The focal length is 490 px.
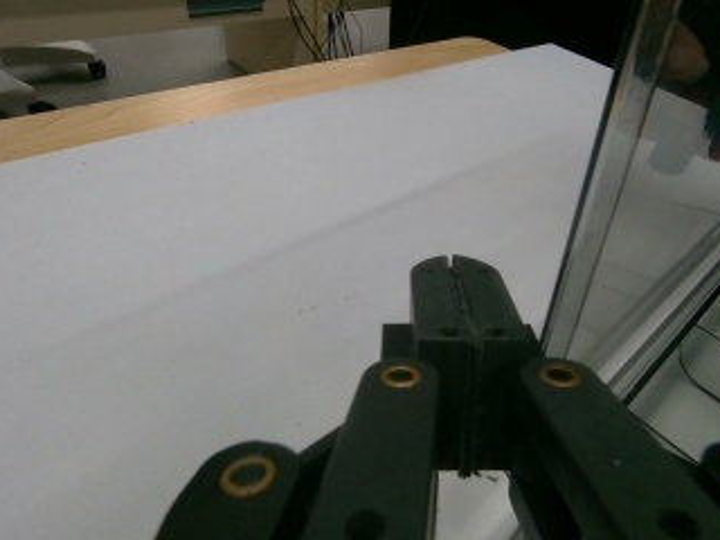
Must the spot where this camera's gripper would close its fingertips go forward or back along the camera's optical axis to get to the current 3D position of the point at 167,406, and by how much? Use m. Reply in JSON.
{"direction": "forward", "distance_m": 0.057}

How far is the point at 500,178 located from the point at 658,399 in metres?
0.160

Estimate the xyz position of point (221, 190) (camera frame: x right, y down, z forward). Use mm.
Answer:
(-72, -42, 263)

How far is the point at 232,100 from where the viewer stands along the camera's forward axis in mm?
387

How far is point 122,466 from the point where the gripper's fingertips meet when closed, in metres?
0.112

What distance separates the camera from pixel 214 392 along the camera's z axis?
17.4 centimetres

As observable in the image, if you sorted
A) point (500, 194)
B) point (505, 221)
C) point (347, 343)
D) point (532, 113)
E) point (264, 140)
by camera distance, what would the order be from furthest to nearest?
point (532, 113) → point (264, 140) → point (500, 194) → point (505, 221) → point (347, 343)

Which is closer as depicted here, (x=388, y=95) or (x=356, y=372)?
(x=356, y=372)

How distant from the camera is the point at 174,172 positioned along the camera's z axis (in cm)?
27.3

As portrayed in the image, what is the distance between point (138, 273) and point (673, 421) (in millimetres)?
222

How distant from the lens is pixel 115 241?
22.8 cm

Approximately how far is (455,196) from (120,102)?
25.9 cm

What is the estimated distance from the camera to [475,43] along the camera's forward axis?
0.542m

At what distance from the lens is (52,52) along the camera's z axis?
1629mm

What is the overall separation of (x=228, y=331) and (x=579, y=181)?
9.28 inches

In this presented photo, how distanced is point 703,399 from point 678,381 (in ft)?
0.035

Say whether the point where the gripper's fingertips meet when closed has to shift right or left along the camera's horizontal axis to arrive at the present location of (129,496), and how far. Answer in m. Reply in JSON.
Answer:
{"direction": "left", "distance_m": 0.086}

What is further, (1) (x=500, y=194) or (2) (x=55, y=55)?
(2) (x=55, y=55)

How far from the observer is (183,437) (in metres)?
0.161

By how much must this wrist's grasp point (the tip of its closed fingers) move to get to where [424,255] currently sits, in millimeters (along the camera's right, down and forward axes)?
(12, -15, 124)

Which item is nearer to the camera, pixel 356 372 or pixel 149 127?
pixel 356 372

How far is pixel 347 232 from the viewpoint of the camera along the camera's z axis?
244 millimetres

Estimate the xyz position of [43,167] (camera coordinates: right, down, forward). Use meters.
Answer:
(-0.163, -0.053, 0.267)

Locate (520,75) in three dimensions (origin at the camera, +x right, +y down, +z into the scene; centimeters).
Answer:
(14.7, -17.7, 43.2)

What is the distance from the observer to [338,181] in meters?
0.280

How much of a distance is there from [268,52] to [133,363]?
167.2 centimetres

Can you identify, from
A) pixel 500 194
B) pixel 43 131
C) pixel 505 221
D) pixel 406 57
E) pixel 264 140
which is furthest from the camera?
pixel 406 57
